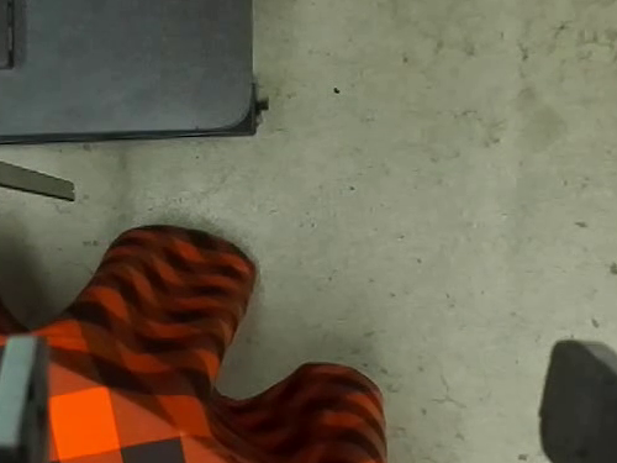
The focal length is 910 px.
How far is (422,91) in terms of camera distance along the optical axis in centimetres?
132.8

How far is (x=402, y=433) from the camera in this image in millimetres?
1330

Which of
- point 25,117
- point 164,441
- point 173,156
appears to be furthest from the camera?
point 173,156

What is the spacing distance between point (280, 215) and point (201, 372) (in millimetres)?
652

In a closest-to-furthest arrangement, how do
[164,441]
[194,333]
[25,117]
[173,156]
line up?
[25,117]
[164,441]
[194,333]
[173,156]

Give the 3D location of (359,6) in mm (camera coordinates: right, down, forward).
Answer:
(66, -313, 1321)

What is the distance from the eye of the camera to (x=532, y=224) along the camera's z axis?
52.72 inches

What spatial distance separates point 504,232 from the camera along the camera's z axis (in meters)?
1.336

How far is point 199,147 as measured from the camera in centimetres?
129.9

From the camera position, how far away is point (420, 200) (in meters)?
1.328

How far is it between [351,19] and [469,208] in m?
0.311

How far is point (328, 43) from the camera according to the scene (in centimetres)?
131.7

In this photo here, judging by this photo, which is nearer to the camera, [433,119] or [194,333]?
[194,333]

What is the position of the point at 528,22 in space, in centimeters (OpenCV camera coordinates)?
(29.1, -28.4, 133.9)

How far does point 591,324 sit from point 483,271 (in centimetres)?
16.0

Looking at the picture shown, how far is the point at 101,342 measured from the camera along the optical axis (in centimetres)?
62.8

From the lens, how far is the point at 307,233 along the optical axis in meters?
1.315

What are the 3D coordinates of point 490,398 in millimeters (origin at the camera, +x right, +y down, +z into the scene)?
(247, 234, 1337)

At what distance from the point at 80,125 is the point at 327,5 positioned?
2.799ft

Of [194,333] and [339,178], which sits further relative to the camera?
[339,178]

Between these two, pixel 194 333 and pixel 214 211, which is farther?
pixel 214 211

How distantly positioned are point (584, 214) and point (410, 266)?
240 mm

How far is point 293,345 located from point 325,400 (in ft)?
1.262
